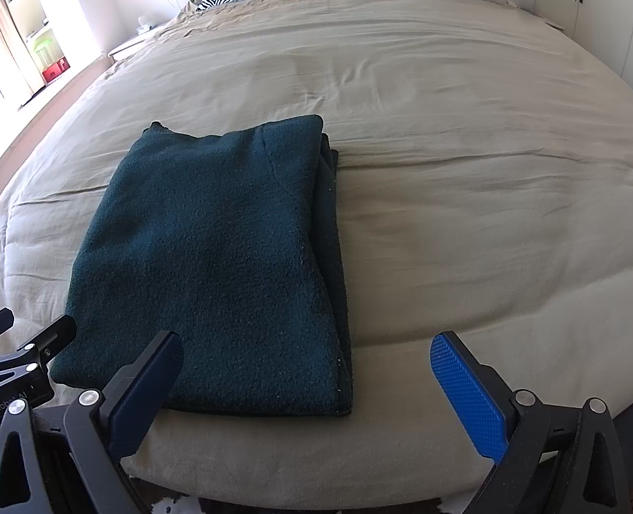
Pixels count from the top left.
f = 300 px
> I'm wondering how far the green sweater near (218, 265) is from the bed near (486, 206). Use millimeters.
251
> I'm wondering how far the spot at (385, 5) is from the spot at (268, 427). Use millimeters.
1127
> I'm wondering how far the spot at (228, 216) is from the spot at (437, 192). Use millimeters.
199
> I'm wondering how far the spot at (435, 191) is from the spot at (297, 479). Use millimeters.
276
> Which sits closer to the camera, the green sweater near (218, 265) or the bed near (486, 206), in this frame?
green sweater
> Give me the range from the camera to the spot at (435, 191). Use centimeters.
28.0
